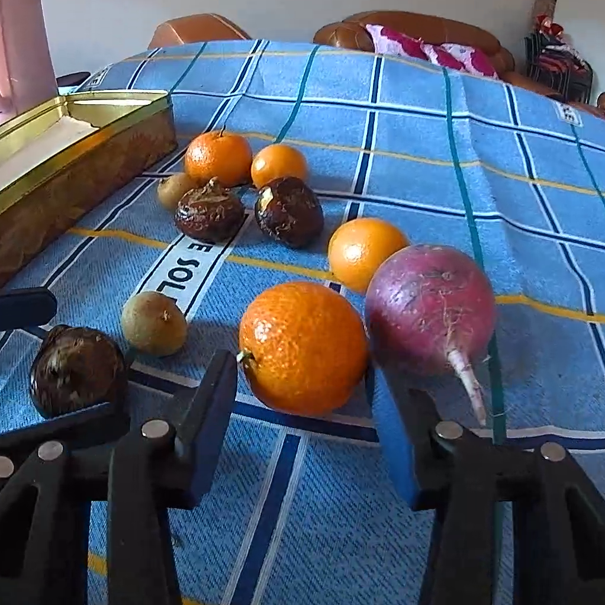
Input: With x set to the pink kettle's center column, would img[:, :x] contain the purple radish's center?
Output: no
Input: A person facing toward the camera: which side of the purple radish is the pink kettle on for them, right or left?
Output: right
Input: If the picture stays fixed, which way must the frame move to put the blue checked bench cloth at (565,201) in the centre, left or right?
Output: right
Input: With image rows numbered from the top starting at zero, is the row number of the orange at (302,340) smaller than that of the pink kettle?
Output: no
